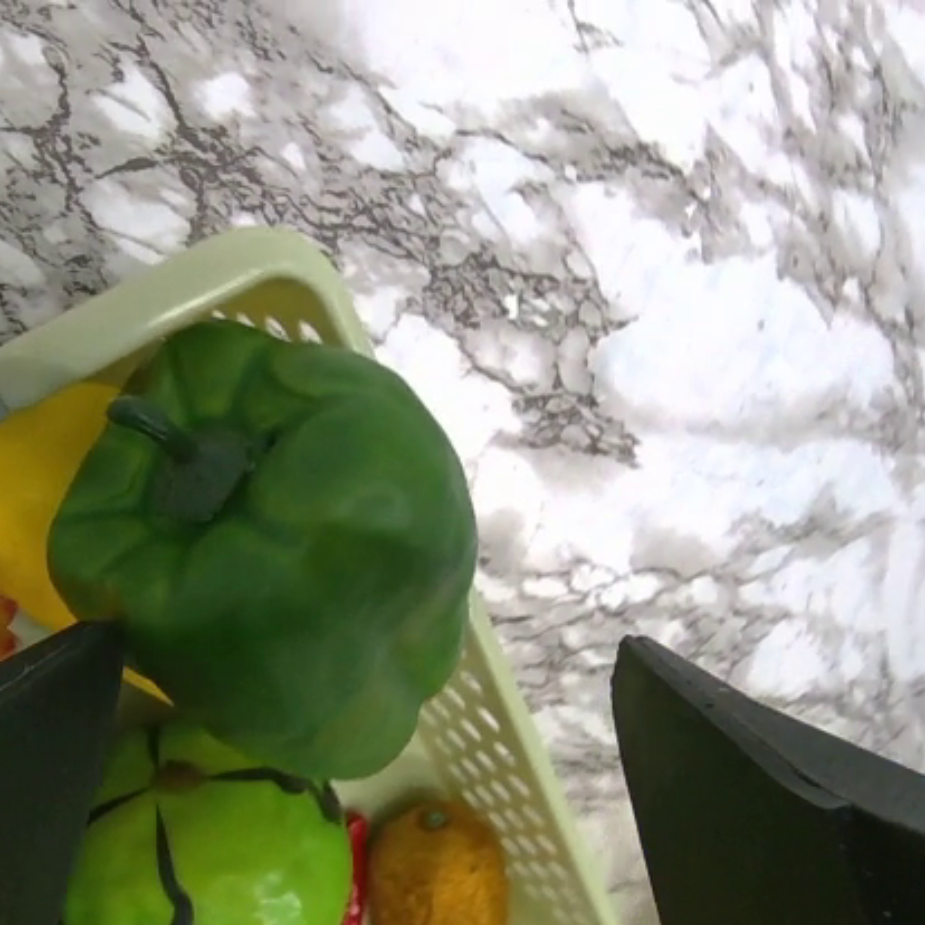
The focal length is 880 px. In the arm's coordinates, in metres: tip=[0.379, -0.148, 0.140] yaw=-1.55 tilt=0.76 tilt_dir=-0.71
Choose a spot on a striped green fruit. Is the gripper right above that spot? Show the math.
Striped green fruit: at (213, 881)
Where the gripper would land: (357, 657)
Offset right in the image ≈ -0.014 m
Offset up in the image ≈ -0.075 m
Image right, in the arm's axes = (cos(yaw), sin(yaw)) = (cos(-1.55), sin(-1.55)) = (0.021, -1.000)
Image up, in the arm's axes = (-sin(yaw), cos(yaw)) = (1.000, 0.021)
Move = offset right · image right + offset up · image up = -0.014 · (0.021, -1.000) + (-0.075) · (1.000, 0.021) = (-0.075, 0.012) m
Target = tip + move = (0.379, -0.148) + (-0.075, 0.012) = (0.304, -0.136) m
Distance to move = √((-0.075)² + 0.012²) = 0.076 m
Lined up (within 0.02 m)? 0.076 ≥ 0.02, so no
